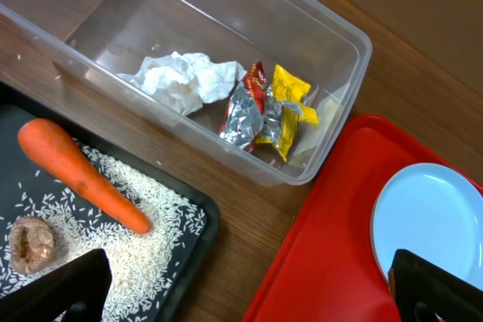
If a robot that mixes up left and right were told to grab the one on the right in this view, which of the carrot or the tissue would it grab? Answer in JSON.
Answer: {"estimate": "the carrot"}
Split the photo with one vertical cut so the carrot and the tissue land in different parts: is the carrot in the right or left part? Answer in JSON.
Answer: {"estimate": "left"}
If this photo were flipped horizontally, which side would the black tray at pixel <3, 108> be on, right or left? Answer in JSON.
Answer: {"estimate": "right"}
In a top-to-bottom list of what's in the photo, would the carrot be placed after the tissue? Answer in JSON.
Answer: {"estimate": "yes"}
Pushing a blind up over this picture from the bottom, which disappears first: the tissue or the carrot? Answer in JSON.
Answer: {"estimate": "the carrot"}
In normalised coordinates running from -1 at the left edge to +1 at the right edge, is the black tray at pixel <3, 108>'s horizontal coordinate positive or negative? Answer in JSON.
Answer: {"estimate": "negative"}
